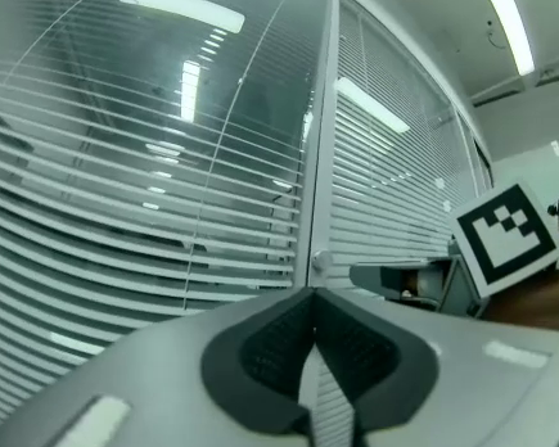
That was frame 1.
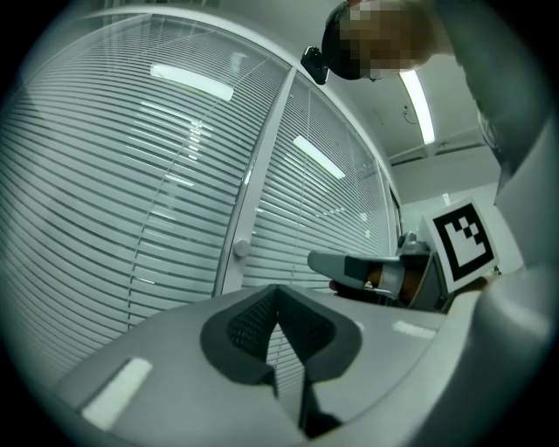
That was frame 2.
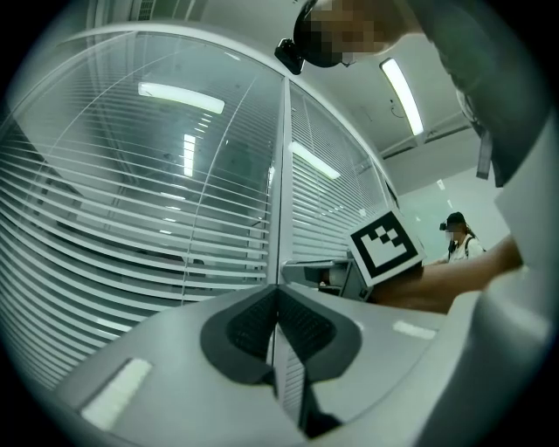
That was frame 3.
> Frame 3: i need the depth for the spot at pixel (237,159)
around 294 mm
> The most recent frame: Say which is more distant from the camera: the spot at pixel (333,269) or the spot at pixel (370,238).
the spot at pixel (333,269)
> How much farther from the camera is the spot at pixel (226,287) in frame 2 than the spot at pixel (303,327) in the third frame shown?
150 mm
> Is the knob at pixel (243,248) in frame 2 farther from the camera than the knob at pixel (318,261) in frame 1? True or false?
false
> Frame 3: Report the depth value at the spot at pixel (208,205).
around 229 mm
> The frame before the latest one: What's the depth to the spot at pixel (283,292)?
around 92 mm
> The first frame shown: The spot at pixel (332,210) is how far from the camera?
around 339 mm
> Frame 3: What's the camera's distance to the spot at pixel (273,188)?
around 320 mm
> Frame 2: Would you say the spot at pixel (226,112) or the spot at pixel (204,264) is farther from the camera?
the spot at pixel (226,112)
